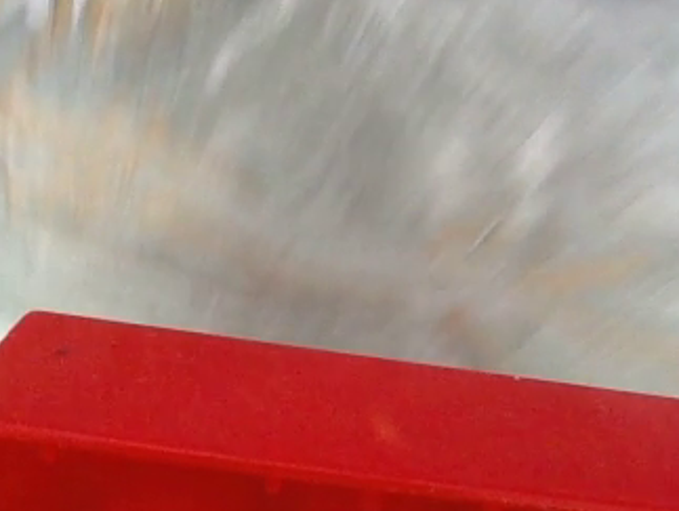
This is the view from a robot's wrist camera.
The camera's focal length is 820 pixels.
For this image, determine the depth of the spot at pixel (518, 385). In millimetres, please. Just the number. 72
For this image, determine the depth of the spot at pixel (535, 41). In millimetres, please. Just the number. 123
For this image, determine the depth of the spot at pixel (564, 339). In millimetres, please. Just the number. 126
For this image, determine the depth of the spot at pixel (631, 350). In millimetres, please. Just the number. 127
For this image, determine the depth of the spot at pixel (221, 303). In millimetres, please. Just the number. 125
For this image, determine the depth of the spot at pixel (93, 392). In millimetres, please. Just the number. 63
